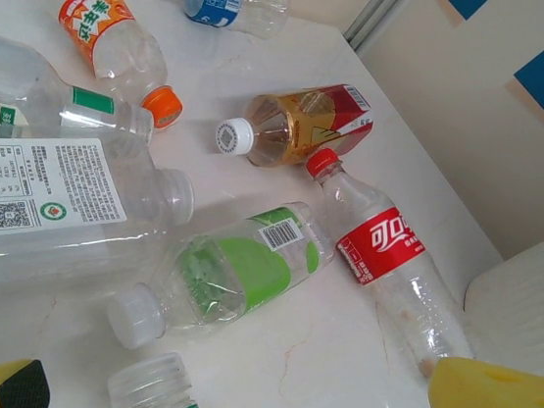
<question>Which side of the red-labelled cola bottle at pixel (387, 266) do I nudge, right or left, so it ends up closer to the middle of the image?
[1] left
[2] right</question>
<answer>[2] right</answer>
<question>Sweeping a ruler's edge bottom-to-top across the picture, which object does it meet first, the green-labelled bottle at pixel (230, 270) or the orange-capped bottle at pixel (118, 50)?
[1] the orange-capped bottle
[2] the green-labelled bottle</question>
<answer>[2] the green-labelled bottle</answer>
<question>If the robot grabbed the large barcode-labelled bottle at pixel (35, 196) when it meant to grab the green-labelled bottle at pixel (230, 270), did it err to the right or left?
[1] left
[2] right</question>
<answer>[1] left</answer>
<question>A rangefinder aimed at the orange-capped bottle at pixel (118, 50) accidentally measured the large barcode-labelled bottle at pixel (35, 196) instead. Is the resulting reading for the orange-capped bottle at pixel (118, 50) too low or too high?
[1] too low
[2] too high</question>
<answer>[1] too low</answer>
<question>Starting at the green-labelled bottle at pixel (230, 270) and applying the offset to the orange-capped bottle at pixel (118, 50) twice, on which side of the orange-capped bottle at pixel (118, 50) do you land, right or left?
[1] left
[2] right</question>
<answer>[1] left</answer>
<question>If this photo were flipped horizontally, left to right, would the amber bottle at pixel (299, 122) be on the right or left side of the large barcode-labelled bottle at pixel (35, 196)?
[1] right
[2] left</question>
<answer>[2] left</answer>
